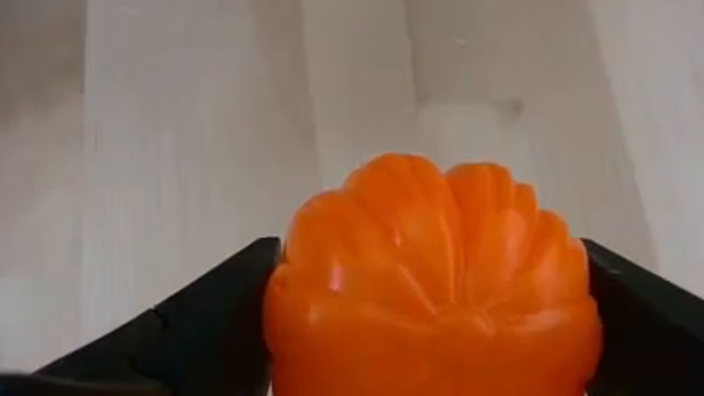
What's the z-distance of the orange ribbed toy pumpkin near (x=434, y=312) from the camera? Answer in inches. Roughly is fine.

The range from the camera to the orange ribbed toy pumpkin near (x=434, y=312) is 3 inches.

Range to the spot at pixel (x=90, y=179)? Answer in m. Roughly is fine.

The spot at pixel (x=90, y=179) is at a depth of 0.23 metres.

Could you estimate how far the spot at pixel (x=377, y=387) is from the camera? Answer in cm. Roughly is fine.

Seen from the camera, the spot at pixel (x=377, y=387) lies at a depth of 7 centimetres.

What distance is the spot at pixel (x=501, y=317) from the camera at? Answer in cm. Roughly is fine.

Looking through the camera, the spot at pixel (x=501, y=317) is about 7 centimetres away.

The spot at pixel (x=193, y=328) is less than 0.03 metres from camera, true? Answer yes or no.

No

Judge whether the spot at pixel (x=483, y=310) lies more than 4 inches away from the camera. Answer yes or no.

No

